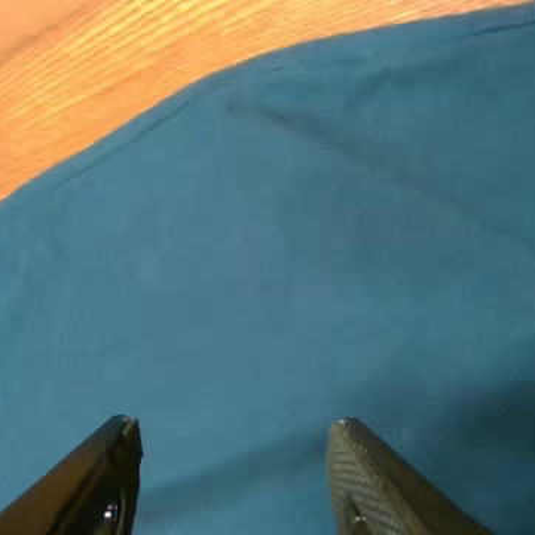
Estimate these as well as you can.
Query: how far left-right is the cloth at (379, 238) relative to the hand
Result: 62 millimeters right.
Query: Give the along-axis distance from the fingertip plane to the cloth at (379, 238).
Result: Approx. 119 millimeters.
